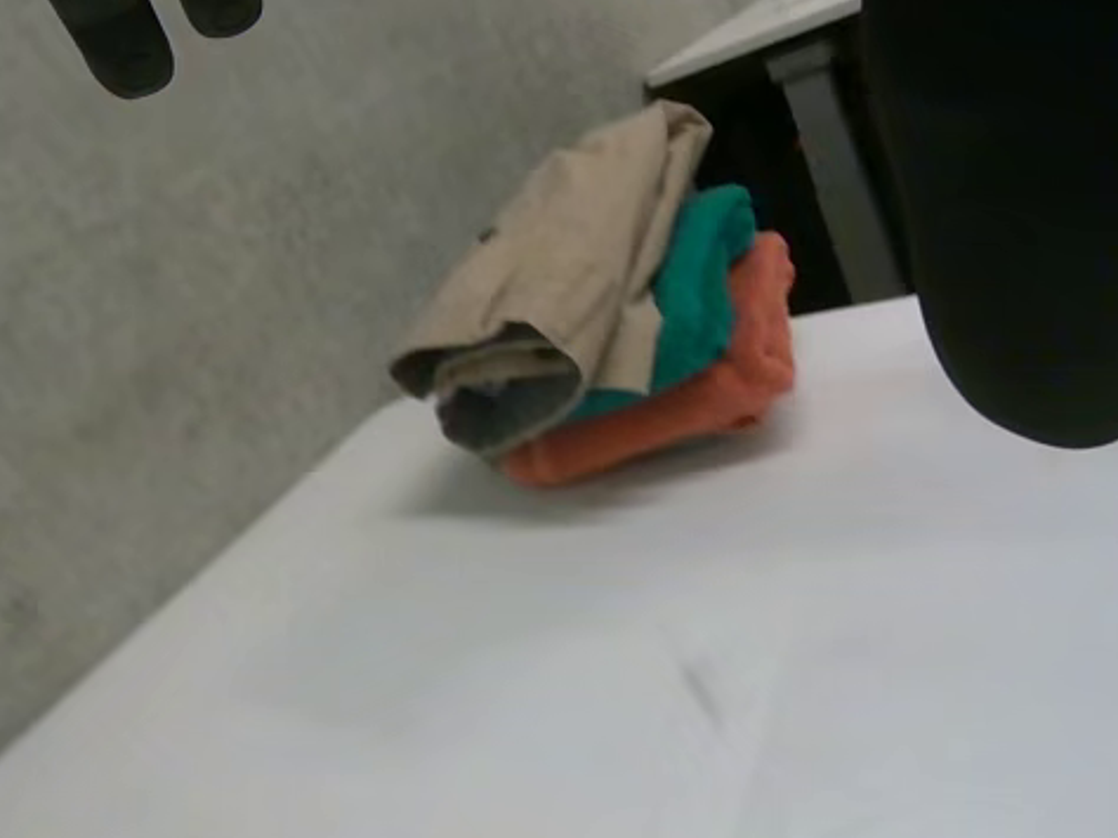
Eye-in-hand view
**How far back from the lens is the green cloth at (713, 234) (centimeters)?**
~59 cm.

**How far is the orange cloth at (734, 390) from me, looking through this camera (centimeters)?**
~56 cm.

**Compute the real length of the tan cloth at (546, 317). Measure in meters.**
~0.27 m.

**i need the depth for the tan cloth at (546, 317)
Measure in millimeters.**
~526 mm.

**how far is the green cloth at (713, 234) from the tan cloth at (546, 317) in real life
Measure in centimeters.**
~13 cm.

